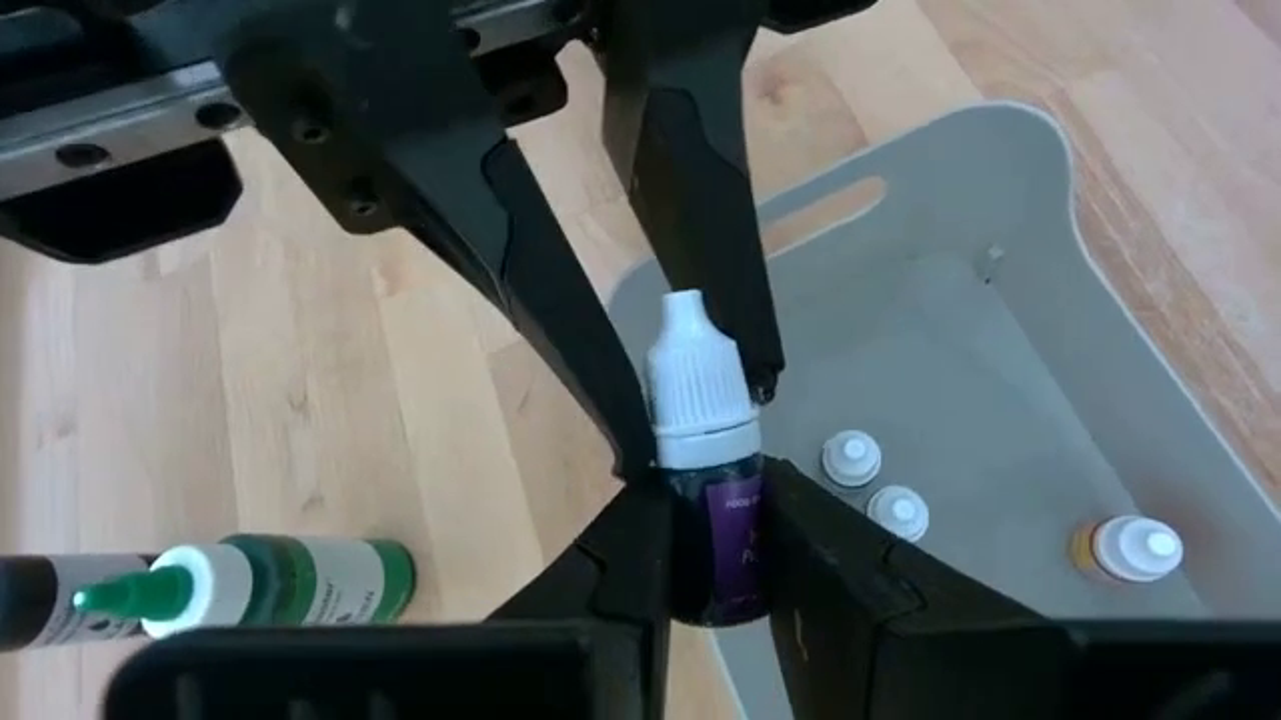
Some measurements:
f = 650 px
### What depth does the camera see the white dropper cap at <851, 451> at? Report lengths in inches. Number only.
8.7

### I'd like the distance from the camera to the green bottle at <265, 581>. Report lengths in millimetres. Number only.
197

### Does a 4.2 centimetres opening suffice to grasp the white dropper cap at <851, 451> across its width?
yes

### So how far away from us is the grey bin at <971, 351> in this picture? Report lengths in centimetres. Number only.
23.1

